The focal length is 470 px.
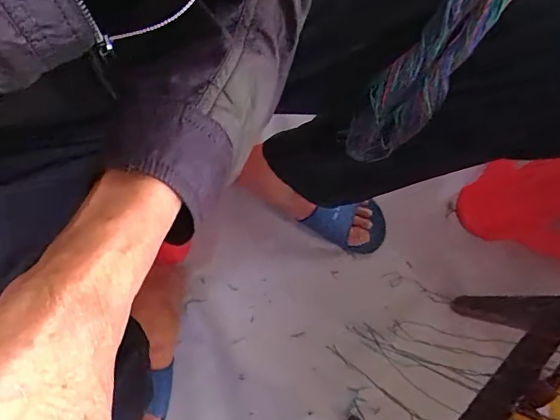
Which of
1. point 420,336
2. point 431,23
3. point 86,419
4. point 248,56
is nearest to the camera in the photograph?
point 86,419

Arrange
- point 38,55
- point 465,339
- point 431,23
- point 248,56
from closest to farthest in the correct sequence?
1. point 38,55
2. point 248,56
3. point 431,23
4. point 465,339

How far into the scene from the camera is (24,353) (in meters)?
0.150

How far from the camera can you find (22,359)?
5.84 inches

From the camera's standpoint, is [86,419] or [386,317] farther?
[386,317]

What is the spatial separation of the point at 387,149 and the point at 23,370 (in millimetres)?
350

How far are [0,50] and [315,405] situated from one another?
0.681 m

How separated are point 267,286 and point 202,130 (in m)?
0.575

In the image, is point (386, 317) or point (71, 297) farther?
point (386, 317)

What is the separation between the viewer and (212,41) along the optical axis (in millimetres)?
268

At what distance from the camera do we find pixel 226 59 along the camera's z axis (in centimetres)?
26.3

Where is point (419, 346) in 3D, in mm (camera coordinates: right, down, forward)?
(203, 202, 726)

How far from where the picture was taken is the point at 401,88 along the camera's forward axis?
0.386 metres

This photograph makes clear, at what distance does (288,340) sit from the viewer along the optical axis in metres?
0.769

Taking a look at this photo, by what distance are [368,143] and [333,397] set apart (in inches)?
18.80

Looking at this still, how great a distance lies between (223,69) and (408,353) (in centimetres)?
59.4

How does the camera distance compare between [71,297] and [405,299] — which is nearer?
[71,297]

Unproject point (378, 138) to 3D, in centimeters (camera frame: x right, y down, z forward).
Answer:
(8.5, -6.2, 42.4)

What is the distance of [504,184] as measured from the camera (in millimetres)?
893

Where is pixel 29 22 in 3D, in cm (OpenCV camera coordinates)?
(-12.5, -9.4, 22.3)

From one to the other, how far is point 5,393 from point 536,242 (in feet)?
2.928

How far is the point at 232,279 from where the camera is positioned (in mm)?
806

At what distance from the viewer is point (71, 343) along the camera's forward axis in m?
0.164
